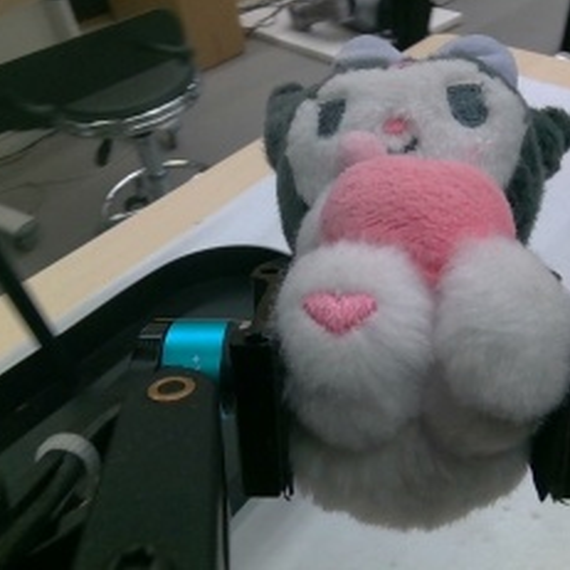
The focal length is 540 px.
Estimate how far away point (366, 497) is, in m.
0.076
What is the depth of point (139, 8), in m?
2.231
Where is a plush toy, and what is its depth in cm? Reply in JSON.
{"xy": [425, 319], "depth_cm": 7.0}
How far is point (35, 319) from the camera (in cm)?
29.3
